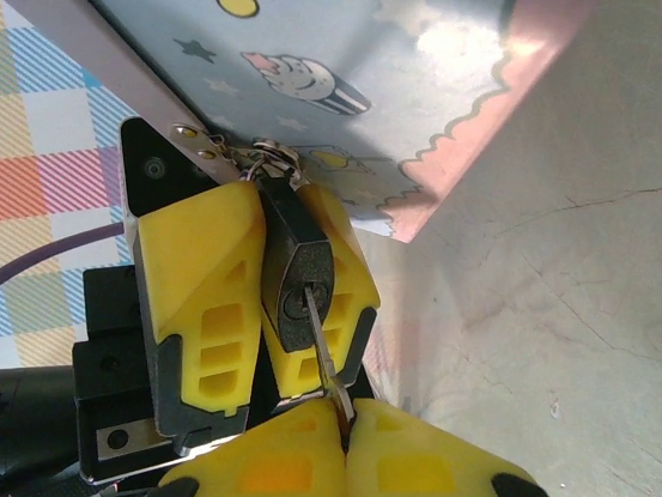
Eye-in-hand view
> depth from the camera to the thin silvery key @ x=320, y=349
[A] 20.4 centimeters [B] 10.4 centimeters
B
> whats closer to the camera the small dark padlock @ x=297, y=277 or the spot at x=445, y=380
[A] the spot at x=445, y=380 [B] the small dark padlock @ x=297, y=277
B
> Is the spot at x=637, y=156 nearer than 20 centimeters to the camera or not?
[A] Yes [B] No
A
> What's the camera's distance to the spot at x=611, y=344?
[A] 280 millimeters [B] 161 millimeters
B
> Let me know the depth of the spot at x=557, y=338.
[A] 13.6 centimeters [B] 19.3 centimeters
B
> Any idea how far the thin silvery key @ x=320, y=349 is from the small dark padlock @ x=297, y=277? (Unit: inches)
0.7 inches
